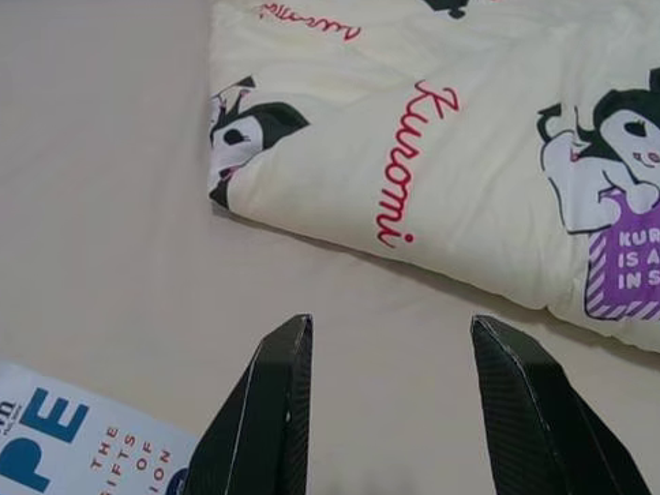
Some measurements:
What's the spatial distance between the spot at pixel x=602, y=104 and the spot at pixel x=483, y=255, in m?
A straight line from the spot at pixel x=602, y=104 to the spot at pixel x=483, y=255 would be 0.168 m long.
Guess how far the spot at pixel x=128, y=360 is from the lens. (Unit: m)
The distance between the lens and the spot at pixel x=128, y=360 is 0.428 m.
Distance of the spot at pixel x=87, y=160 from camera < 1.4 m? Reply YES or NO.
YES
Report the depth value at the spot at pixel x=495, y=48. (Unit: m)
The spot at pixel x=495, y=48 lies at roughly 0.501 m from the camera.
